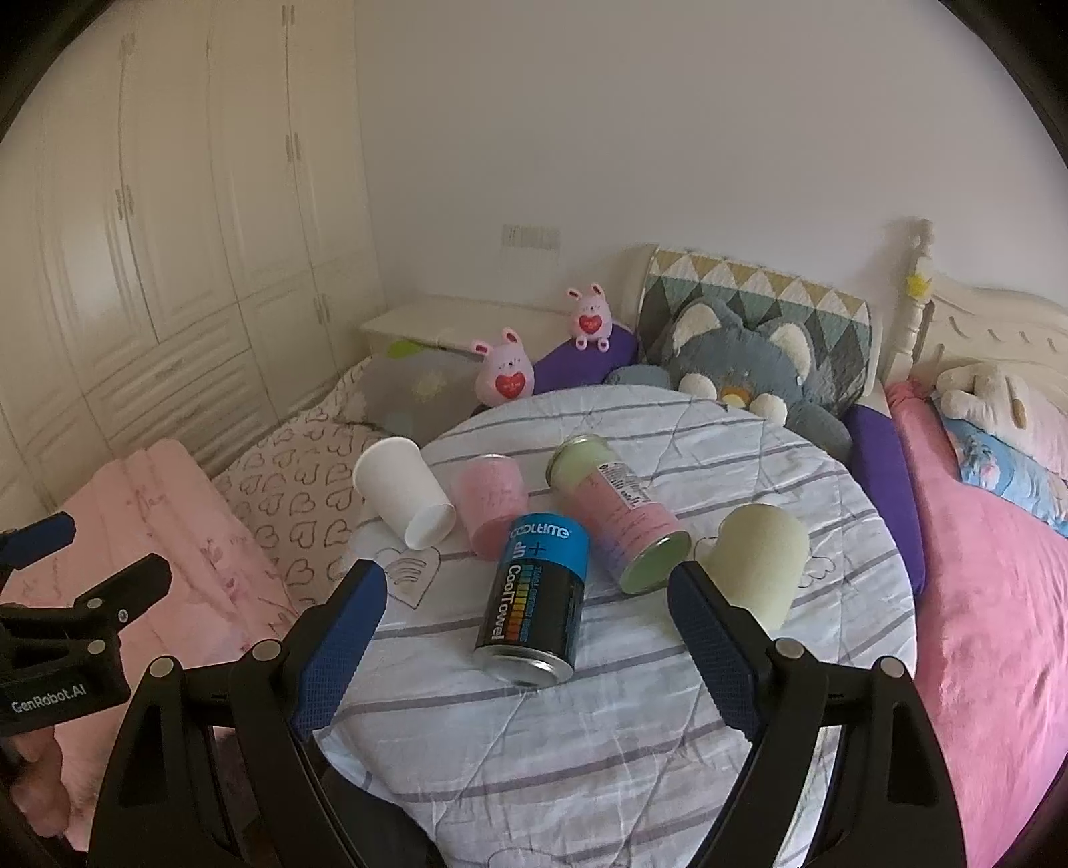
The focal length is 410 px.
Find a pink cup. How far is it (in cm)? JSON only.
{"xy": [486, 504], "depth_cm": 32.4}
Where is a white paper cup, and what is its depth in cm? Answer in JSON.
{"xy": [403, 491], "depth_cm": 33.8}
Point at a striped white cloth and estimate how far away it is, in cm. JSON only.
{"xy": [601, 728], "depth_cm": 22.3}
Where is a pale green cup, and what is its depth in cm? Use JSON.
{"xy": [757, 564], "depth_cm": 24.0}
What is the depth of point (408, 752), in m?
0.212
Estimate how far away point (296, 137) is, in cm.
118.3
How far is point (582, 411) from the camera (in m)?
0.514
